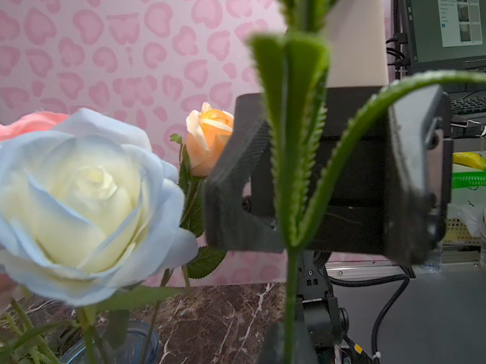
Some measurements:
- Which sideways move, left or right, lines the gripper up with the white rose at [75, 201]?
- left
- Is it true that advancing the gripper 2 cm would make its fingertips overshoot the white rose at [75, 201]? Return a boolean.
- false
